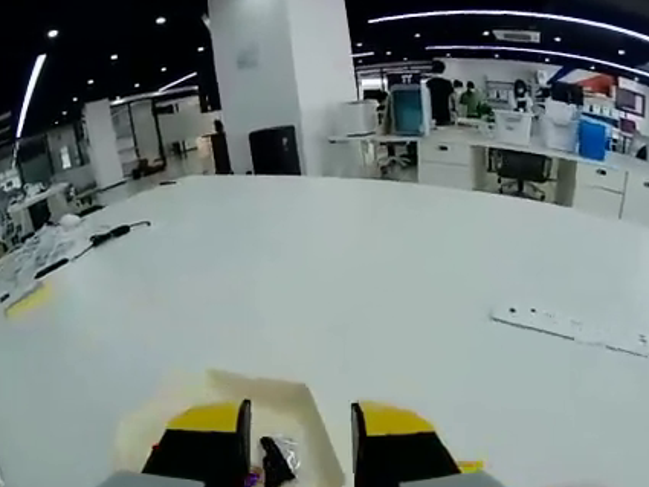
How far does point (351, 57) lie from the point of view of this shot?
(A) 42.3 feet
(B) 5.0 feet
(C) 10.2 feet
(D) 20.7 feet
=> C
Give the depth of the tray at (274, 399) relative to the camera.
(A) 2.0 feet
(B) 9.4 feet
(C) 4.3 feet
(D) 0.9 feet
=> D
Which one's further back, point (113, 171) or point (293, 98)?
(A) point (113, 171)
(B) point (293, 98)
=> A
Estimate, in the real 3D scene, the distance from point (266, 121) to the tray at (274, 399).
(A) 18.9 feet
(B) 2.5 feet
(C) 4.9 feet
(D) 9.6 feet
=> D
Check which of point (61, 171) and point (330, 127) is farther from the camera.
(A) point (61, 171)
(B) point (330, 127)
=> A
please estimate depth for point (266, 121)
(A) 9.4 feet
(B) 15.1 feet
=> A
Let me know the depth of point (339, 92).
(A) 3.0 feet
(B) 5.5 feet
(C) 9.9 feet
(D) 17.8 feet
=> C
